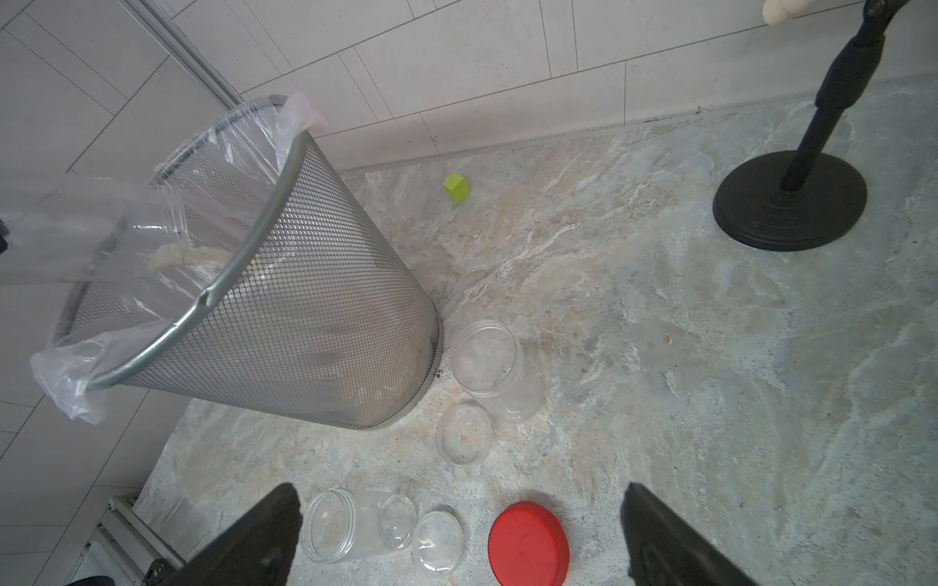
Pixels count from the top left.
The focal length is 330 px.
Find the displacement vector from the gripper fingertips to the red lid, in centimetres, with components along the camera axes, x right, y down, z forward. (6.6, 14.8, 19.6)
